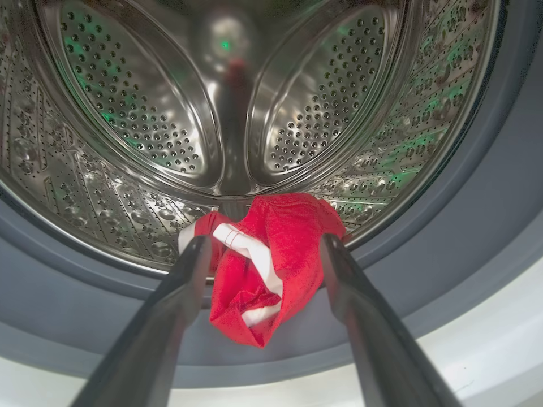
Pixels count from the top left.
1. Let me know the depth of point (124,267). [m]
0.221 meters
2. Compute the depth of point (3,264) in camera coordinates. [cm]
16.7 centimeters
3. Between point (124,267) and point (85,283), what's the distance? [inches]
1.3 inches
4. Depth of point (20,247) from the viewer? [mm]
184 millimeters
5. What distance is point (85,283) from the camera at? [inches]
7.6 inches
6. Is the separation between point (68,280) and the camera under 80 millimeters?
No
